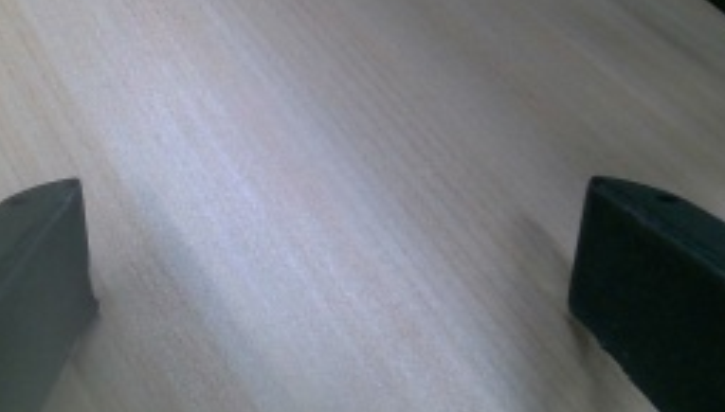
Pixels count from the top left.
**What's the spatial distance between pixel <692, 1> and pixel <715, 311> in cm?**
Straight line: 9.5 centimeters.

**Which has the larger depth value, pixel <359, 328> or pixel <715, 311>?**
Pixel <359, 328> lies farther out.

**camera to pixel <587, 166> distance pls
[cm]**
Looks like 12.0 centimeters.

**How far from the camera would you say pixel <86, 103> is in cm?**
It's 11.6 centimeters away.

